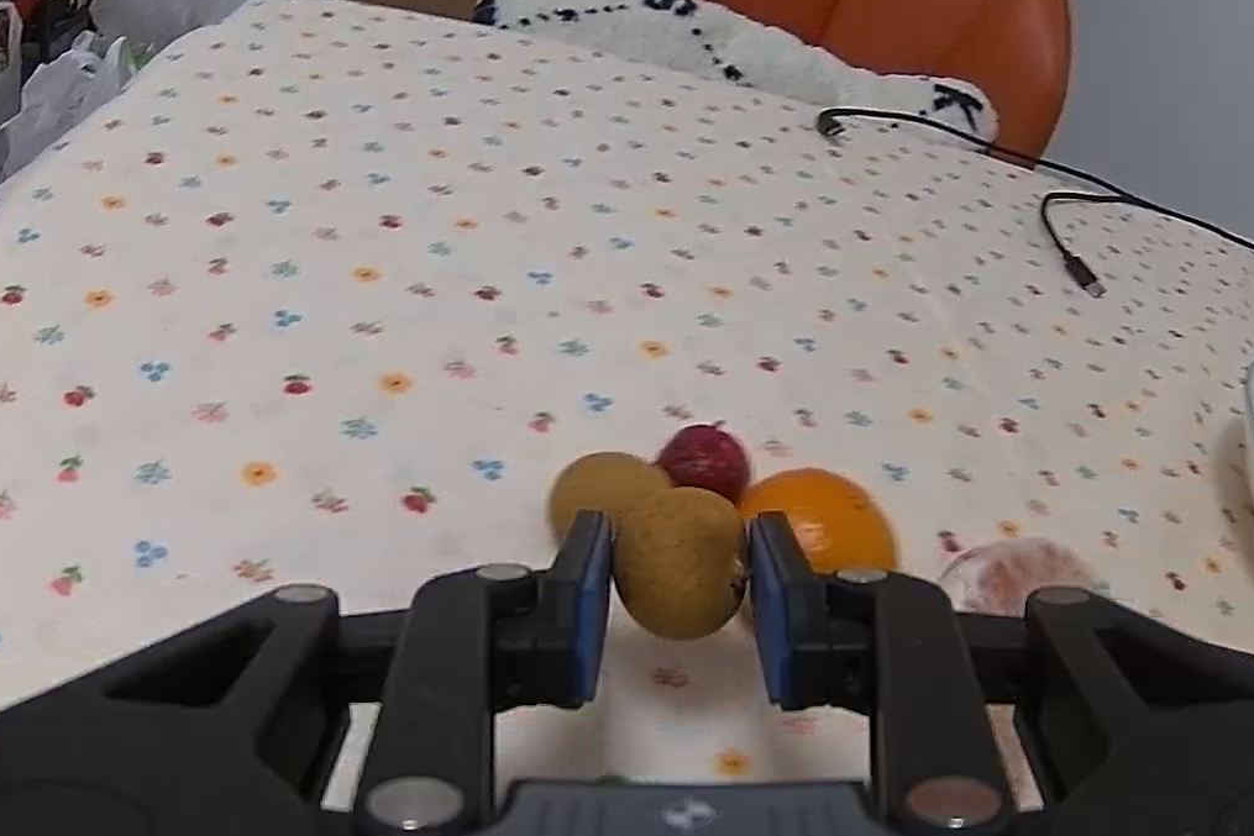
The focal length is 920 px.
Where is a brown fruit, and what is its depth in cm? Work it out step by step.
Position in the image: (677, 563)
Endpoints: (679, 488), (679, 639)
Apparent size = 639 - 488 = 151 px
True size: about 2.5 cm
Depth = focal length * true size / apparent size = 920 * 2.5 / 151 = 15.2 cm
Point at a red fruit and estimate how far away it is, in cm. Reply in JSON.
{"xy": [704, 458], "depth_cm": 21.3}
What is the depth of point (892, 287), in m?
0.355
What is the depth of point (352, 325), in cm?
23.9
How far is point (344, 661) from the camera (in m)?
0.093
